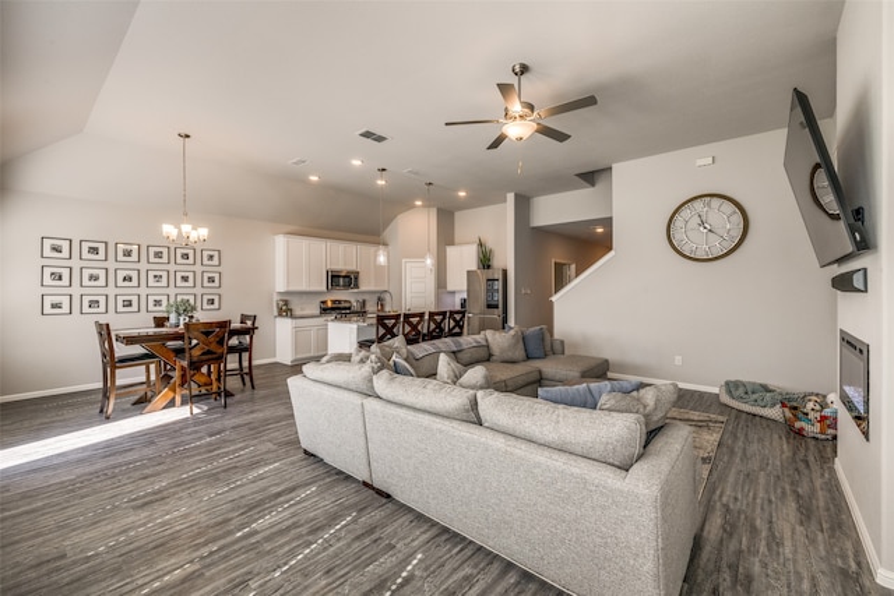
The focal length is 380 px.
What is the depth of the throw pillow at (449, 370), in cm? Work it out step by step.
Opposite edges: (451, 353), (451, 384)
Real span ≈ 20.6 cm
Apparent span = 384 − 353 = 31 px
Distance from the camera = focal length × real span / apparent span = 380 × 20.6 / 31 = 252.5 cm
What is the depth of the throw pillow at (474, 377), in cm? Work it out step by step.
Opposite edges: (457, 382), (492, 382)
Real span ≈ 21.2 cm
Apparent span = 492 − 457 = 35 px
Distance from the camera = focal length × real span / apparent span = 380 × 21.2 / 35 = 230.2 cm
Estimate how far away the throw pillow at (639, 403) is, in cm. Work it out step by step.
Opposite edges: (597, 408), (679, 392)
Real span ≈ 37.9 cm
Apparent span = √((679 − 597)² + (408 − 392)²) = 84 px
Distance from the camera = focal length × real span / apparent span = 380 × 37.9 / 84 = 171.5 cm
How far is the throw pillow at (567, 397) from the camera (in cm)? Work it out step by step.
Opposite edges: (537, 393), (597, 401)
Real span ≈ 30.7 cm
Apparent span = √((597 − 537)² + (401 − 393)²) = 61 px
Distance from the camera = focal length × real span / apparent span = 380 × 30.7 / 61 = 191.2 cm
